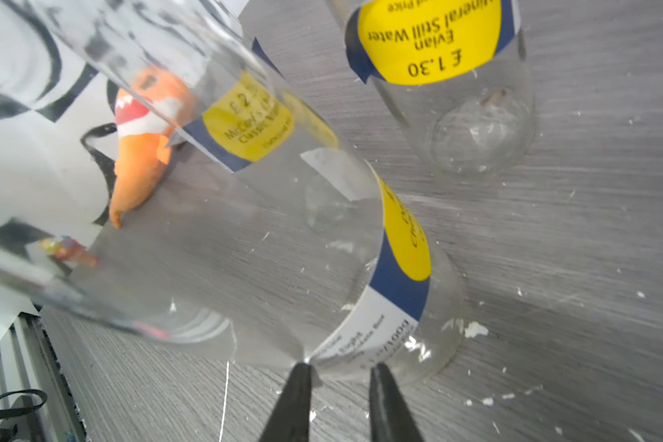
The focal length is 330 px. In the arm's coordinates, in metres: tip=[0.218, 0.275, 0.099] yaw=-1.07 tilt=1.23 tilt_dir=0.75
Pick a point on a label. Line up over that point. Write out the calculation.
Label: at (425, 33)
Where the gripper would land: (456, 418)
Offset right in the image: about 0.048 m, after correcting for the viewing angle (in raw pixels, the point is left of the landing spot)
Offset up in the image: about 0.094 m
Image right, in the arm's axes = (cos(yaw), sin(yaw)) = (cos(-1.07), sin(-1.07)) = (0.480, -0.877)
Image up, in the arm's axes = (-sin(yaw), cos(yaw)) = (0.877, 0.480)
Move = offset right * image right + offset up * image up = 0.048 * (0.480, -0.877) + 0.094 * (0.877, 0.480) = (0.105, 0.003) m
Goal = tip + move = (0.218, 0.275) + (0.105, 0.003) = (0.323, 0.278) m
Distance to move = sqrt(0.105^2 + 0.003^2) = 0.105 m
Lined up already (within 0.02 m)? 0.105 >= 0.02, so no
